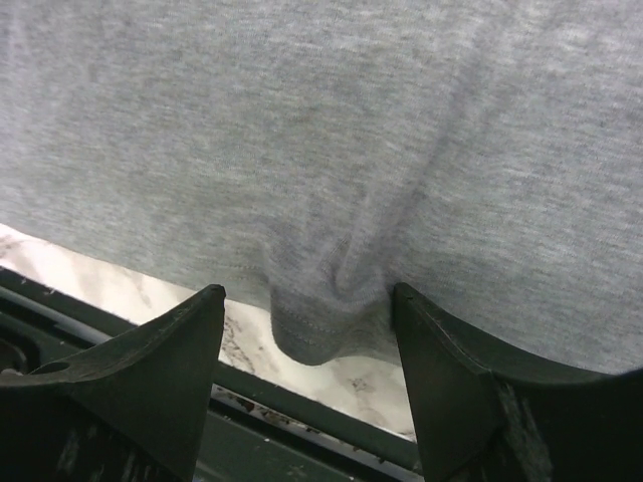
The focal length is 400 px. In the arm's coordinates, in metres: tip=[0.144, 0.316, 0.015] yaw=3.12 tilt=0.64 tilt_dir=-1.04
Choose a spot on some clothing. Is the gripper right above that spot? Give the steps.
Clothing: pixel (306, 156)
Where the gripper would land: (308, 295)
Error right in the picture ≈ -0.002 m
Error up in the picture ≈ 0.051 m
Picture right, in the arm's axes = (cos(yaw), sin(yaw)) = (cos(3.12), sin(3.12)) = (-1.000, 0.022)
Picture up, in the arm's axes = (-sin(yaw), cos(yaw)) = (-0.022, -1.000)
Move = error right × picture right + error up × picture up = -0.002 × (-1.000, 0.022) + 0.051 × (-0.022, -1.000) = (0.001, -0.051) m
Target = tip + move = (0.144, 0.316) + (0.001, -0.051) = (0.145, 0.265) m
Distance to move = √(0.001² + (-0.051)²) = 0.051 m
Lined up (within 0.02 m)? 0.051 ≥ 0.02, so no
